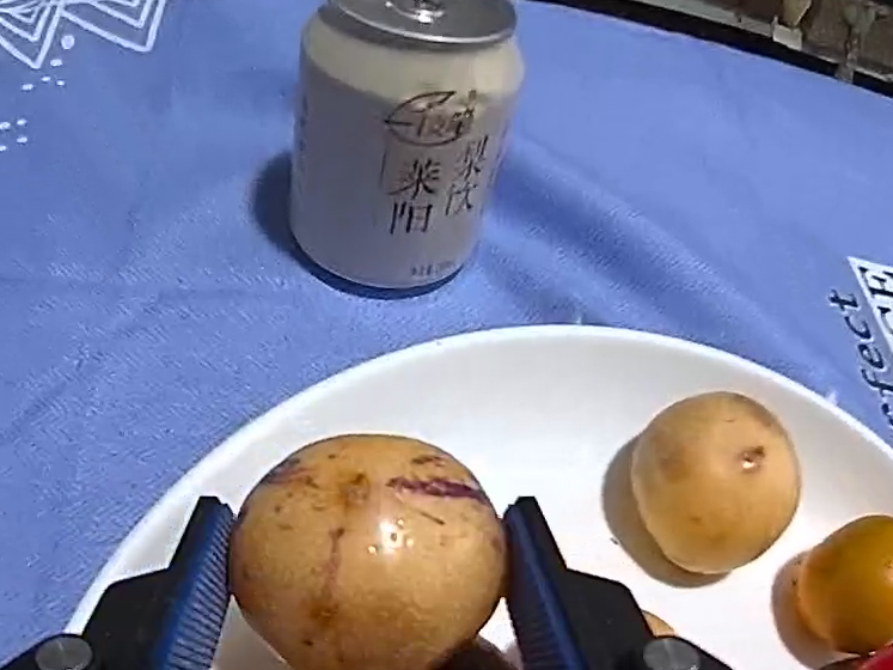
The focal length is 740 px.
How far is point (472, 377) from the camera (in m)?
0.179
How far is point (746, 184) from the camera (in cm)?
30.6
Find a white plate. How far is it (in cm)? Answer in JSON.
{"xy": [538, 408], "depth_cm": 18.5}
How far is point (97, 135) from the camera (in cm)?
26.9
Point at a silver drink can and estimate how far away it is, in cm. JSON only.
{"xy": [411, 64], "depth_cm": 18.0}
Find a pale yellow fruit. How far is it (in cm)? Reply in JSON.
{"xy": [717, 468], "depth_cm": 15.7}
